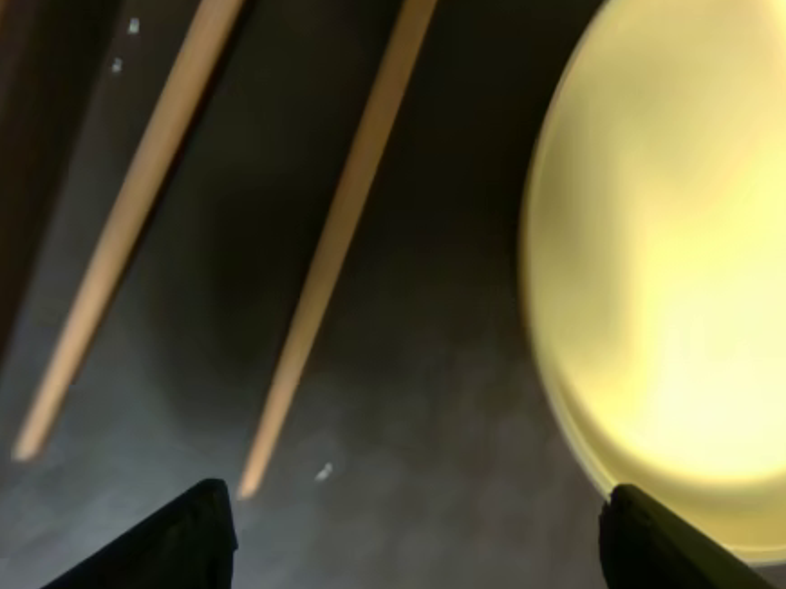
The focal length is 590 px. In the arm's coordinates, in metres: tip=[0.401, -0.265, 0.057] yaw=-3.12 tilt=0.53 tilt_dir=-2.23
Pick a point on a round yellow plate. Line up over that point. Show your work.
Round yellow plate: at (759, 250)
Spot straight below the gripper: (335, 425)
Gap right in the image ≈ 0.135 m
Gap up in the image ≈ 0.048 m
Image right, in the arm's axes = (cos(yaw), sin(yaw)) = (cos(-3.12), sin(-3.12)) = (-1.000, -0.022)
Image up, in the arm's axes = (-sin(yaw), cos(yaw)) = (0.022, -1.000)
Move = gap right × image right + gap up × image up = 0.135 × (-1.000, -0.022) + 0.048 × (0.022, -1.000) = (-0.134, -0.051) m
Target = tip + move = (0.401, -0.265) + (-0.134, -0.051) = (0.267, -0.316) m
Distance to move = √((-0.134)² + (-0.051)²) = 0.143 m
Lined up already (within 0.02 m)? 0.143 ≥ 0.02, so no
